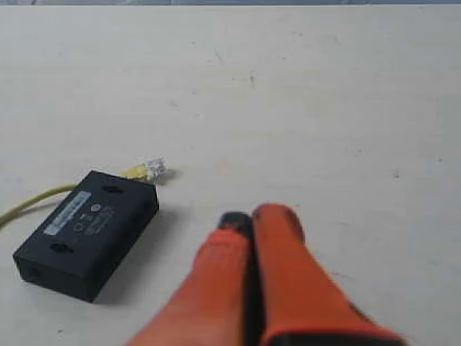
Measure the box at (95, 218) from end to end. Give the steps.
Physical size ≈ 8.7 cm
Edge pixels: (46, 287), (125, 178)
Apparent size = √((125 − 46)² + (287 − 178)²) = 135 px
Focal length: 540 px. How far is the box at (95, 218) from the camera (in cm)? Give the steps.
Distance = focal length × physical size ÷ apparent size = 540 × 8.7 ÷ 135 = 34.8 cm
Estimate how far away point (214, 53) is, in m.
0.589
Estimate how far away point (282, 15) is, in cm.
65.9
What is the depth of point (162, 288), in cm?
33.5
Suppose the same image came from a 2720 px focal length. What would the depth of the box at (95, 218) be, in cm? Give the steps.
Distance = focal length × physical size ÷ apparent size = 2720 × 8.7 ÷ 135 = 175.3 cm
